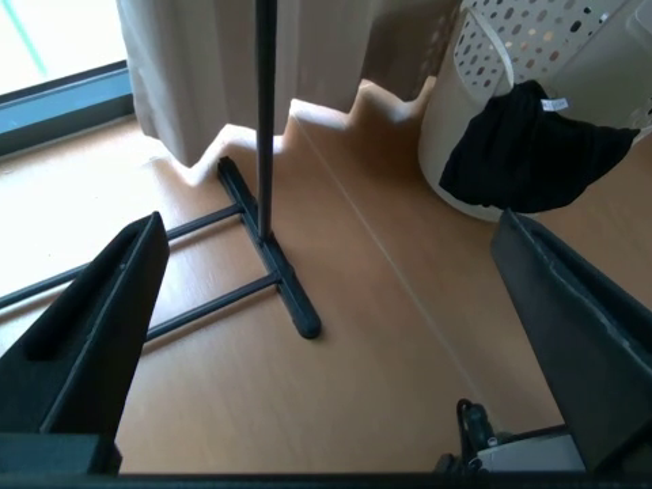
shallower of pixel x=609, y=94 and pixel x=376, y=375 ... pixel x=376, y=375
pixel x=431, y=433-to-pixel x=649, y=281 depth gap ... 7.7 in
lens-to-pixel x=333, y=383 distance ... 29.0 in
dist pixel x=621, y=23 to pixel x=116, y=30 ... 36.4 in
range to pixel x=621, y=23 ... 32.5 in
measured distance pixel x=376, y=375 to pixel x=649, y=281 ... 23.6 in
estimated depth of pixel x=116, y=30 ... 31.8 in
